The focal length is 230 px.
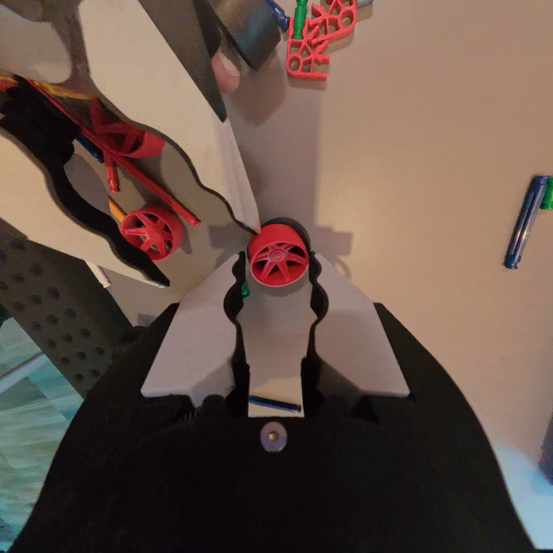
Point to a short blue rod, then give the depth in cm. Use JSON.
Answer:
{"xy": [276, 405], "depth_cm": 22.7}

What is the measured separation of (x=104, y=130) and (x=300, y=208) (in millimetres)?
135

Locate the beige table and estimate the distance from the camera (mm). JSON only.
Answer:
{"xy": [419, 150], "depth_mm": 138}

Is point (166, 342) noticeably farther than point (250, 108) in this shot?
No

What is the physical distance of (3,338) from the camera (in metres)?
1.765

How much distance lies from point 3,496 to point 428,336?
5.144 meters

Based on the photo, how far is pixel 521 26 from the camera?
0.370 ft

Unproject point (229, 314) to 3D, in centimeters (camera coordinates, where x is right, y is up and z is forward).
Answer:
(-1.9, -1.5, 9.1)

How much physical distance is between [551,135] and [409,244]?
8.6 cm

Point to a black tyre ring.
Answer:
(299, 227)

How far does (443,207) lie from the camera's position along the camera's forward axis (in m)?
0.147

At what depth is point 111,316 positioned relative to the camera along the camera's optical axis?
213mm

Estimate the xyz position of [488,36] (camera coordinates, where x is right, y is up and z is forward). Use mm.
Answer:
(106, 120, 116)

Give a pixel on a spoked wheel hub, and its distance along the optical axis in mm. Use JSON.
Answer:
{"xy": [279, 259], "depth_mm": 151}

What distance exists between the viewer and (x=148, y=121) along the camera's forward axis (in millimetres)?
78

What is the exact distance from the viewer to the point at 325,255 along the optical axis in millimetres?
171

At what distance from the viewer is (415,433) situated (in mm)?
54

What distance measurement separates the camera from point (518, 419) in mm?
194

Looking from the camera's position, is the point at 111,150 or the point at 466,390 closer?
the point at 111,150

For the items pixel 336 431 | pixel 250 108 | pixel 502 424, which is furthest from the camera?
pixel 502 424

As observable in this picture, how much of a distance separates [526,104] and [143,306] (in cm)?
29.6
